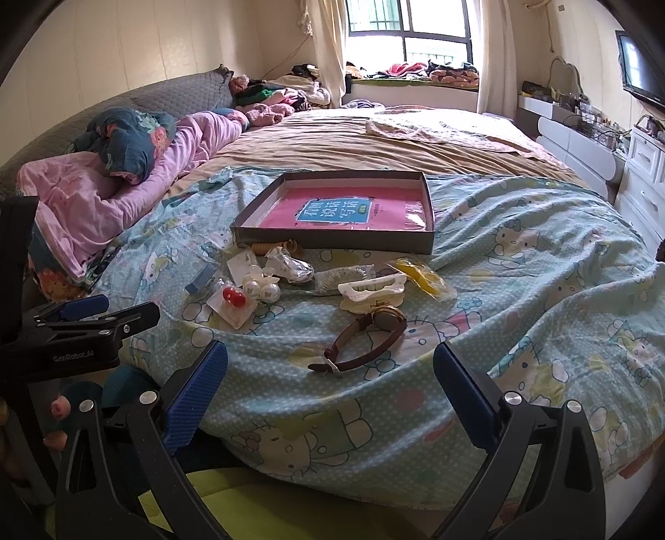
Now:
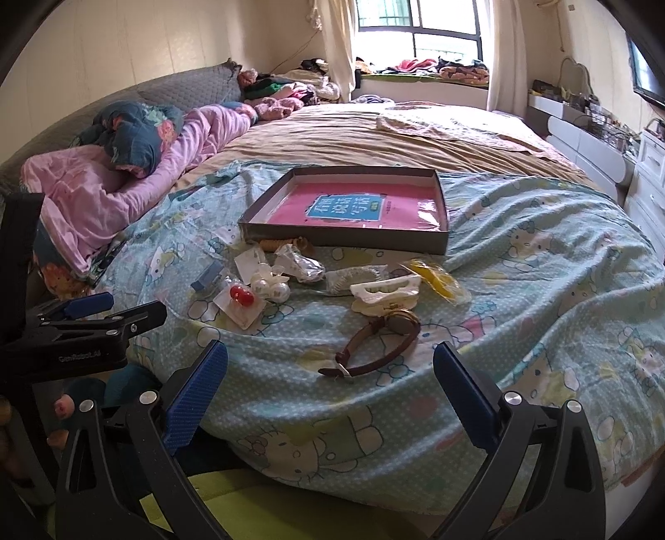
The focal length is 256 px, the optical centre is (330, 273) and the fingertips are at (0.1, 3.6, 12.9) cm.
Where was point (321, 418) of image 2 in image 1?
[311, 412]
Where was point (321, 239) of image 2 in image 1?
[310, 242]
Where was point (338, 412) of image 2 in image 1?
[327, 405]
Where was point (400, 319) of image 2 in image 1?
[387, 315]
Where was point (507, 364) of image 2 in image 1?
[493, 357]
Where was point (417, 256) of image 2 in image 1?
[404, 256]
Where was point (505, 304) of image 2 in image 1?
[490, 300]
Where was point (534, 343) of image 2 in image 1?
[520, 336]
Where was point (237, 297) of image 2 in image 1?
[229, 298]
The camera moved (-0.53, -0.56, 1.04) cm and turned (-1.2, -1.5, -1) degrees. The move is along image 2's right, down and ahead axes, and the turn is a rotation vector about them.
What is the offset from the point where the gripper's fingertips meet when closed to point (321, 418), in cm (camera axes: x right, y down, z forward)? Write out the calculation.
Same point in image 1: (311, 412)
Lens distortion: too large to triangulate
Depth ≈ 17.7 cm
Right of the camera ≈ -0.7 cm
Down from the camera ≈ 11.4 cm
From the fingertips = (right, down, depth) − fingertips = (-0.7, 11.4, 17.7) − (0.1, 3.6, 12.9) = (-0.8, 7.8, 4.8) cm
If I closed now, would that point be between the fingertips? no
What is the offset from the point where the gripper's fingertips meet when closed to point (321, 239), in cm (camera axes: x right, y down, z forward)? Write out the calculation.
Same point in image 1: (310, 242)
Lens distortion: small
Without the rotation = (310, 242) rotated by (1.2, 1.5, 1) degrees = (317, 236)
Disparity in x = 317 − 321 = -4 px, too small to triangulate
Depth ≈ 33.8 cm
Right of the camera = (x − centre x) × depth / focal length = (321 − 330) × 33.8 / 256 = -1.2 cm
Down from the camera = (y − centre y) × depth / focal length = (239 − 273) × 33.8 / 256 = -4.5 cm
From the fingertips = (right, down, depth) − fingertips = (-1.2, -4.5, 33.8) − (0.1, 3.6, 12.9) = (-1.3, -8.1, 20.9) cm
If I closed now, would that point be between the fingertips? no
